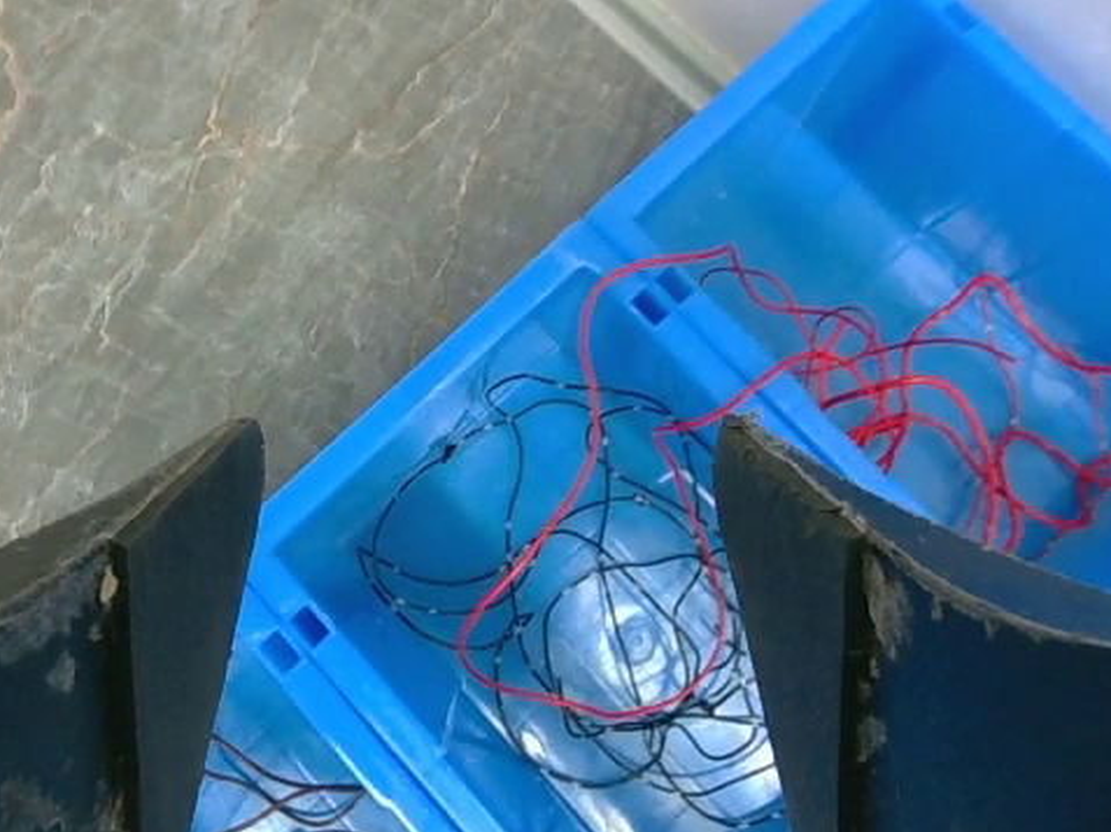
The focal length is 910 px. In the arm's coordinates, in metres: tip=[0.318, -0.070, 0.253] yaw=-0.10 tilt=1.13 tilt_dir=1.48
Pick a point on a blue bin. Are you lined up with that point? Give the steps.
Blue bin: pixel (888, 159)
Where the gripper would land if lowered vertically: (502, 520)
Error right in the image ≈ 0.168 m
Error up in the image ≈ 0.149 m
Image right, in the arm's axes = (cos(yaw), sin(yaw)) = (cos(-0.10), sin(-0.10)) = (0.995, -0.100)
Image up, in the arm's axes = (-sin(yaw), cos(yaw)) = (0.100, 0.995)
Move = error right * image right + error up * image up = 0.168 * (0.995, -0.100) + 0.149 * (0.100, 0.995) = (0.182, 0.131) m
Goal = tip + move = (0.318, -0.070) + (0.182, 0.131) = (0.500, 0.061) m
Length of the move = sqrt(0.182^2 + 0.131^2) = 0.224 m
Lined up (within 0.02 m)? 0.224 >= 0.02, so no
